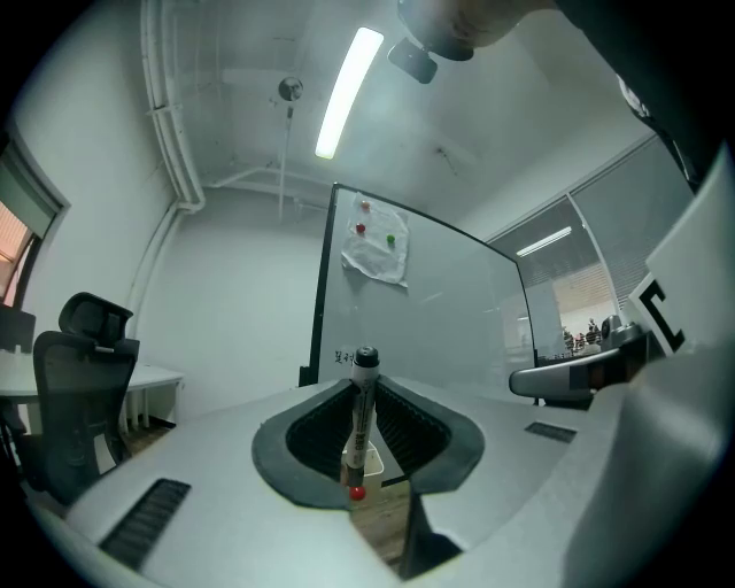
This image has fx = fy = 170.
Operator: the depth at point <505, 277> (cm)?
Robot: Somewhere near 79.3 centimeters.
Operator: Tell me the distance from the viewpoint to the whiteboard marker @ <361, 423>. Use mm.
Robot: It's roughly 102 millimeters from the lens.
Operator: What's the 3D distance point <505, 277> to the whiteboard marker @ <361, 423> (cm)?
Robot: About 105.1 centimeters, straight-line.
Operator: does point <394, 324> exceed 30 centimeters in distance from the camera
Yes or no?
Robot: yes
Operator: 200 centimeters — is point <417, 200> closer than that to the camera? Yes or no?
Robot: no
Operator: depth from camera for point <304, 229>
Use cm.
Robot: It's roughly 240.3 centimeters from the lens.
